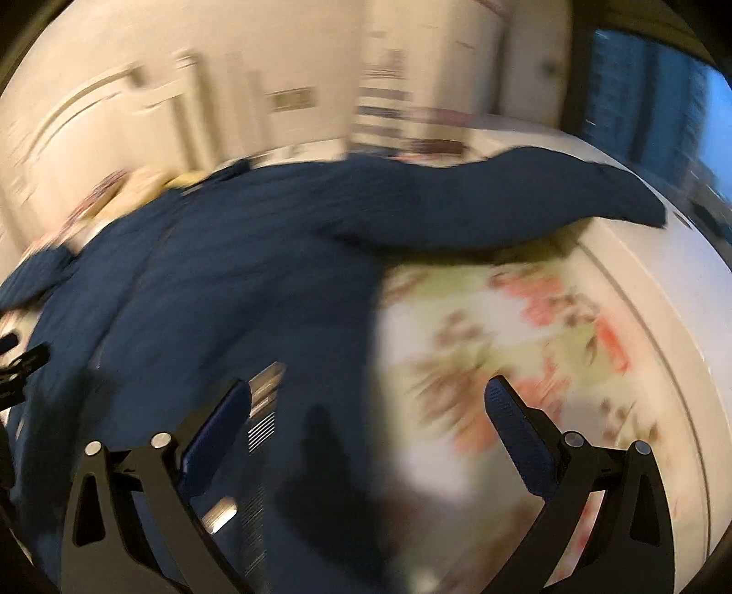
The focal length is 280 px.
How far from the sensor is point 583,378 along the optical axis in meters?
0.165

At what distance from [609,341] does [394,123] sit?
754 millimetres

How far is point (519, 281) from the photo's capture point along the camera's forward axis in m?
0.236

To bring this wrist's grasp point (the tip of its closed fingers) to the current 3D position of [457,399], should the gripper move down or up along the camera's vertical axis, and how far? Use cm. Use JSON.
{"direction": "down", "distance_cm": 2.5}

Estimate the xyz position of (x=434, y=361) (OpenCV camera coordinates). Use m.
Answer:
(0.045, 0.040, 0.186)

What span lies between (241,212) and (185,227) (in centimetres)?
8.5

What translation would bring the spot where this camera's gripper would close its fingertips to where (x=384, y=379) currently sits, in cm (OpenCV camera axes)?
(0.9, 1.2, 4.8)

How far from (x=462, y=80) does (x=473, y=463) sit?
0.480m

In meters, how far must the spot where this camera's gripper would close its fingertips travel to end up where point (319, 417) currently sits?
0.048

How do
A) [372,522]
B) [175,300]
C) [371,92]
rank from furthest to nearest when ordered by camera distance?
[371,92] → [175,300] → [372,522]

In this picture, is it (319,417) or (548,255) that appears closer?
(319,417)

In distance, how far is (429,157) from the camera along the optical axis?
1.393ft

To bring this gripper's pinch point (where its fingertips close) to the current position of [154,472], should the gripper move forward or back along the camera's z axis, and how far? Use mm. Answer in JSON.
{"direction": "back", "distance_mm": 83}

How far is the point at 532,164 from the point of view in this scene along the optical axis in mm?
263

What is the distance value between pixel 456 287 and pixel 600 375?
14.9 centimetres

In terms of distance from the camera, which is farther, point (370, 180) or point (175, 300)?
point (370, 180)

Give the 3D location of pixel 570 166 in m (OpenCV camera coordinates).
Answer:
(0.242, -0.164, 0.244)

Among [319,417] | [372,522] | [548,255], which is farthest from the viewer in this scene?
[548,255]

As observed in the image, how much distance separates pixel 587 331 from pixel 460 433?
0.153 metres

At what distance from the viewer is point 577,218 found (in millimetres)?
210

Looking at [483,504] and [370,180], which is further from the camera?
[370,180]

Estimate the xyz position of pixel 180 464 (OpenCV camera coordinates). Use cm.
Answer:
(-5.1, 4.4, 5.5)

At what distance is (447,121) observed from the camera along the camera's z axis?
15.04 inches

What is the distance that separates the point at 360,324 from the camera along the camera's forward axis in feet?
0.647

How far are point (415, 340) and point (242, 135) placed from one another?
111.8 cm

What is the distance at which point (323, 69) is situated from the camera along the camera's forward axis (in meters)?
0.768

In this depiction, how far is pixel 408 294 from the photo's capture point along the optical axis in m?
0.228
